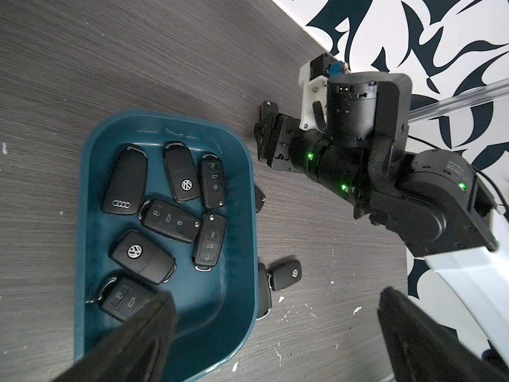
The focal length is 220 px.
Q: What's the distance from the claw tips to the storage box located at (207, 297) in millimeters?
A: 230
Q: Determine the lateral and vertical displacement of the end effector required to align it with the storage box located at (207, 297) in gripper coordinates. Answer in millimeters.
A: left: 87; down: 169
